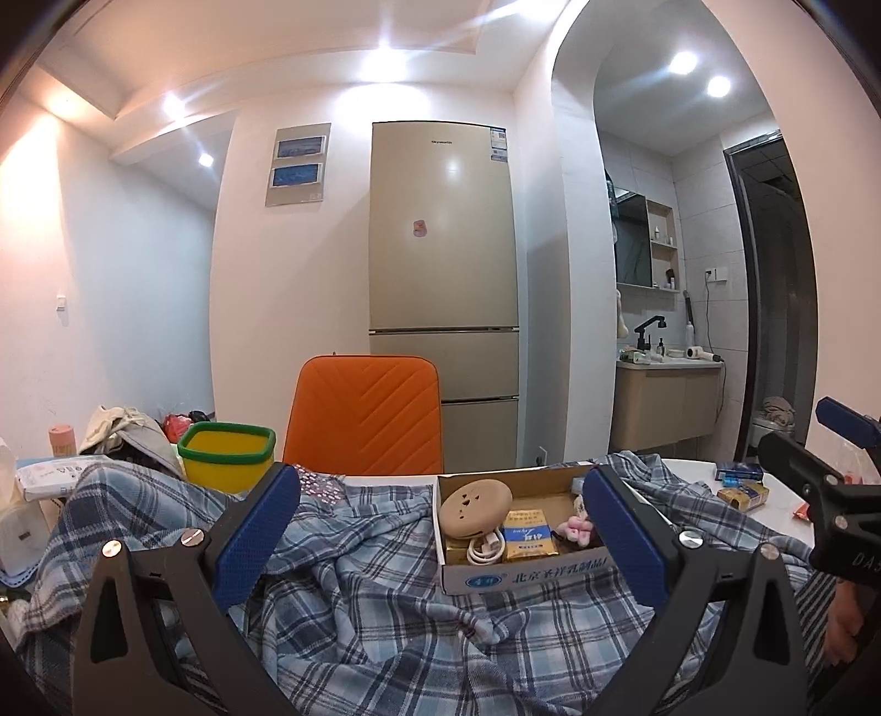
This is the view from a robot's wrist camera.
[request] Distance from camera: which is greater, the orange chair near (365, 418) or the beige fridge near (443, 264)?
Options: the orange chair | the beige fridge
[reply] the beige fridge
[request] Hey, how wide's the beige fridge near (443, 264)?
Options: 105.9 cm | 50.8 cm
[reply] 50.8 cm
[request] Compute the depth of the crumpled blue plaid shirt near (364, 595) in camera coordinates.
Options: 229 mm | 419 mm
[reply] 229 mm
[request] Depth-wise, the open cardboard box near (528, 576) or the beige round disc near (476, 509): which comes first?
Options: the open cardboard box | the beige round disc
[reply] the open cardboard box
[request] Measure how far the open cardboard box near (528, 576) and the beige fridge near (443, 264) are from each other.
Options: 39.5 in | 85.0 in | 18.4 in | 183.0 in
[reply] 39.5 in
